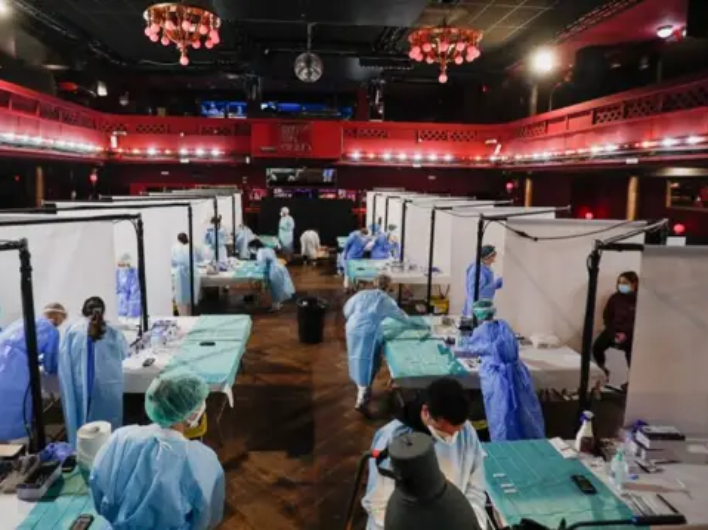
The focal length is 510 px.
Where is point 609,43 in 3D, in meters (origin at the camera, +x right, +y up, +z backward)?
(6.23, 5.42, -12.76)

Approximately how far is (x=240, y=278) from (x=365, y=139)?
8929mm

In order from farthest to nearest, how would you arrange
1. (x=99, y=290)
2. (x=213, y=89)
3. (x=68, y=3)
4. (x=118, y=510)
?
(x=213, y=89) > (x=68, y=3) > (x=99, y=290) > (x=118, y=510)

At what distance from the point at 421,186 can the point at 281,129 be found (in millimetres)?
5655

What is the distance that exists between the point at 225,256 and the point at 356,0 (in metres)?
6.18

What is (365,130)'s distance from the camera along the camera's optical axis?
16.9 meters

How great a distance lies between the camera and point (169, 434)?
2532mm

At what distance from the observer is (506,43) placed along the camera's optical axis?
14.3 meters

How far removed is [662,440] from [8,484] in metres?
4.32

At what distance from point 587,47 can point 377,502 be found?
13.9 m

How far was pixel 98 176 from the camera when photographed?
16.8m

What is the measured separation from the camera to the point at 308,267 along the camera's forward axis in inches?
605

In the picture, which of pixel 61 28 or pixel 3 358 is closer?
pixel 3 358

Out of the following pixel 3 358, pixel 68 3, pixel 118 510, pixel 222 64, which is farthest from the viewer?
pixel 222 64

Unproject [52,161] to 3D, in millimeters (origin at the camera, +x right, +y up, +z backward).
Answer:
(-7979, 2734, -13097)

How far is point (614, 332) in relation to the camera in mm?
6176

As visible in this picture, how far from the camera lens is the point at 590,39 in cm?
1242

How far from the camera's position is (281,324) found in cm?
947

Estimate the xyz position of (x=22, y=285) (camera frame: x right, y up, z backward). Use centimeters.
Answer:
(-208, -13, -310)

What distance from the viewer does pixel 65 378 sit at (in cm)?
427

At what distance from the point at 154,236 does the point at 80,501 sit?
551 centimetres

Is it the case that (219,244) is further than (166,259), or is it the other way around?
(219,244)
